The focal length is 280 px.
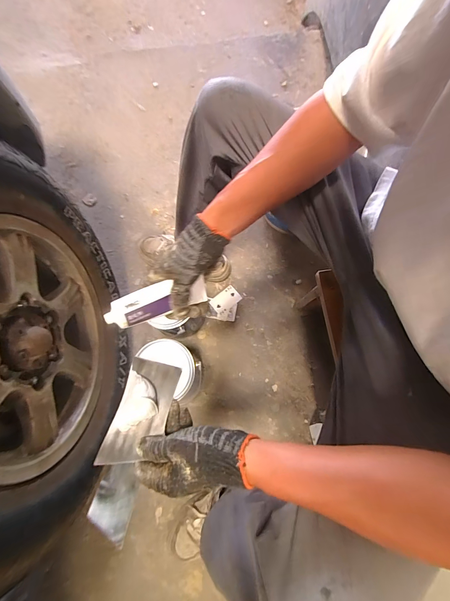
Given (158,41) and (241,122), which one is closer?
(241,122)

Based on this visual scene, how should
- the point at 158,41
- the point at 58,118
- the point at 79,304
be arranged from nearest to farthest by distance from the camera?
1. the point at 79,304
2. the point at 58,118
3. the point at 158,41

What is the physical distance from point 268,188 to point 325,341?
1.711 feet

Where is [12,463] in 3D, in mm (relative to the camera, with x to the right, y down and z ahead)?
(-315, 242, 419)

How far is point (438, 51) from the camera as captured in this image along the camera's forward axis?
225 millimetres

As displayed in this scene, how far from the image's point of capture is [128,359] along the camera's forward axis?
747 millimetres

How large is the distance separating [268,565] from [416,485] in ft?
0.564

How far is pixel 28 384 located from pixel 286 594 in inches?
17.76

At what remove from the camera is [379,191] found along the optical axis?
414mm

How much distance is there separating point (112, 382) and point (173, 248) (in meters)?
0.465

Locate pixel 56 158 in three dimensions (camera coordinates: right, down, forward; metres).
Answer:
(-0.616, -0.519, 1.034)

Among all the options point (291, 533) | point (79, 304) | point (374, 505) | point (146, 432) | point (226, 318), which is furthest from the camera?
point (226, 318)

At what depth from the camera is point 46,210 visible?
521mm

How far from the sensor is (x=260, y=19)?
132.2 cm

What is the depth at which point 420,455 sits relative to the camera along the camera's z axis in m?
0.272

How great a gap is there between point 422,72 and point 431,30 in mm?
28

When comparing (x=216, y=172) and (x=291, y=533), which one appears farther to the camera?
(x=216, y=172)

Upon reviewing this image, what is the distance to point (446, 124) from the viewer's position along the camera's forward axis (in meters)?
0.233

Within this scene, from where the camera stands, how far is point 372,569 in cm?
25.7

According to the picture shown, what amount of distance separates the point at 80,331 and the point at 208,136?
49.3 cm

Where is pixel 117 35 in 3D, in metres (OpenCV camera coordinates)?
(-0.508, -1.249, 1.331)

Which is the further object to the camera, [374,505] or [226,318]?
[226,318]

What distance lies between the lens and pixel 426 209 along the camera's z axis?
26.9cm
